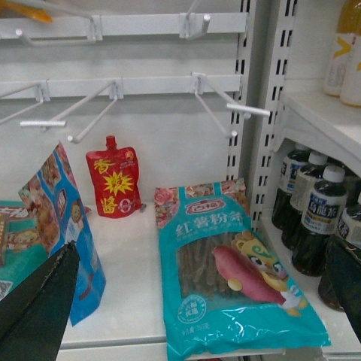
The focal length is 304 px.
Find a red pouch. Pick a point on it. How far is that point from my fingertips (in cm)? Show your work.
Where the fingertips would meet: at (198, 256), depth ≈ 10.0 cm
Red pouch: at (114, 184), depth ≈ 60.7 cm
Ahead = object depth − fingertip depth = 60.7 − 10.0 = 50.7 cm
Right of the fingertips ≈ -12.4 cm
Down from the fingertips ≈ -2.9 cm
Total distance = √(ahead² + right² + down²) = √(50.7² + (-12.4)² + (-2.9)²) = 52.3 cm
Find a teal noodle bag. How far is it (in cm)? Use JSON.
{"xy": [230, 266], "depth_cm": 44.3}
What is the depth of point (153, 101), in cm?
57.9
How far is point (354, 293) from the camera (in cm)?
8.7
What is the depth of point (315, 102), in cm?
50.4
